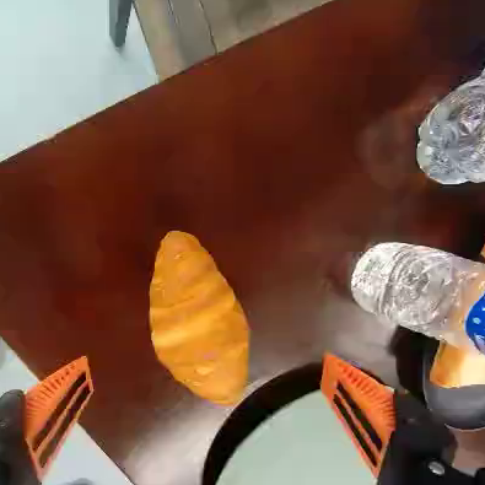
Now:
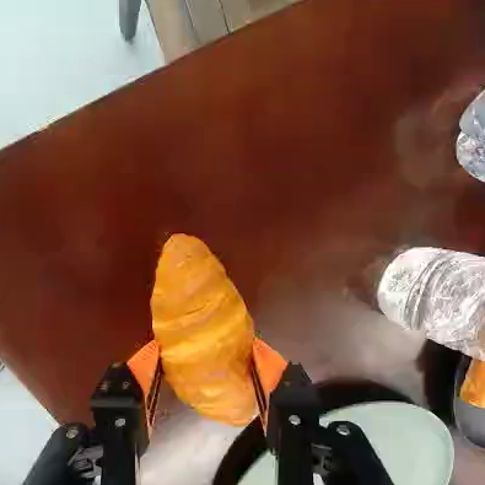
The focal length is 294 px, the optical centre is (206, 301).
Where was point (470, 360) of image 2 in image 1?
[437, 345]
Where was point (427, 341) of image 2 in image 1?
[398, 328]
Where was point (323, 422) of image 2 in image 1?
[305, 403]
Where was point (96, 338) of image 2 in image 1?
[97, 327]
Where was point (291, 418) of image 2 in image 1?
moved
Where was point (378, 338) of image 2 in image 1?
[353, 325]
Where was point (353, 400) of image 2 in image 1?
hidden
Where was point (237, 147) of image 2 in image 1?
[222, 155]
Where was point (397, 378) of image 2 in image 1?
[372, 363]
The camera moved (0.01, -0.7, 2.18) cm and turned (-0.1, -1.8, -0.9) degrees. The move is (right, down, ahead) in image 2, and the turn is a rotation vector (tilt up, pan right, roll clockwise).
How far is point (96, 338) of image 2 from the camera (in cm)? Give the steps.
Match in image 1: (97, 327)
Lens distortion: small
With the camera's turn undone = (97, 327) rotated by (0.1, 1.8, 0.9) degrees = (107, 325)
Shift in y = 325 - 338 = -13 px
Pixels from centre = 325 - 301 = 24 px
Depth = (focal length · move down - pixels from centre · move ahead) / shift = (294 · (-0.7) - 24 · 2.18) / (-13) = (-205.8 - 52.32) / (-13) = -258.12 / (-13) = 19.9 cm
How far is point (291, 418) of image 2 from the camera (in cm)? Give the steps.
Match in image 1: it moved, so can't triangulate
Depth ≈ 12.5 cm
